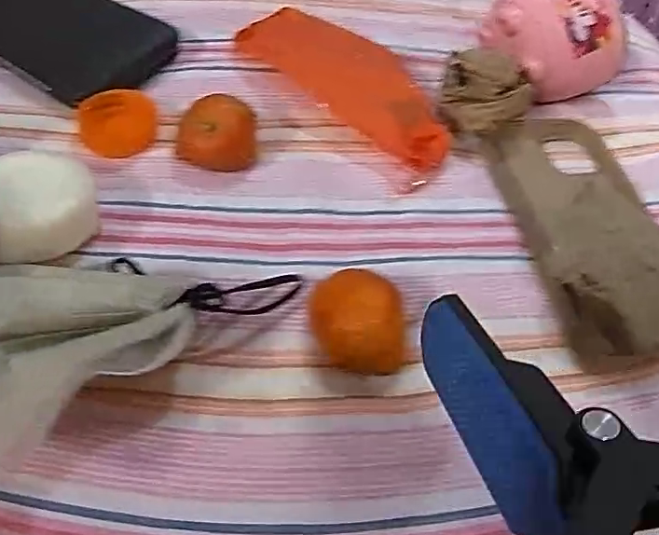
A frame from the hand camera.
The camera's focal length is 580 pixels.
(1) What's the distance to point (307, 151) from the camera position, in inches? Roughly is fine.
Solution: 11 in
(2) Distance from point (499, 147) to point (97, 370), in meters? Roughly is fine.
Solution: 0.22 m
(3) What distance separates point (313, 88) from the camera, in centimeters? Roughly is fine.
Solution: 28 cm
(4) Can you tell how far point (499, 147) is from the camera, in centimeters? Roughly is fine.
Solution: 29 cm
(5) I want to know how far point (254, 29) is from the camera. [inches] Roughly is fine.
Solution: 12 in
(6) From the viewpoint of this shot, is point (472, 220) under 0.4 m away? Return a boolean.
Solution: True
